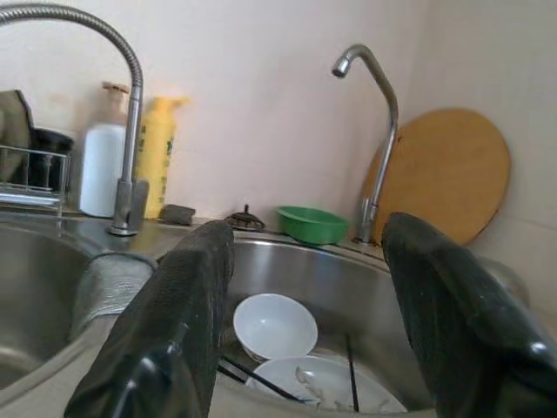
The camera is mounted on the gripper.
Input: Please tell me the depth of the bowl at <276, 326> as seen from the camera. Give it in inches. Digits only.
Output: 22.5
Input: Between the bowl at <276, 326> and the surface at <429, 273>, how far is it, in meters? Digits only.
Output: 0.535
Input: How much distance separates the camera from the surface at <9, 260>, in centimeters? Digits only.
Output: 43.0
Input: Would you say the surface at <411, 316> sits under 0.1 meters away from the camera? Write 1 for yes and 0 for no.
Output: 1
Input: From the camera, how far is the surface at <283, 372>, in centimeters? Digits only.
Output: 47.0
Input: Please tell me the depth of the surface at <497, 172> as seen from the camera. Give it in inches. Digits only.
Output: 22.3
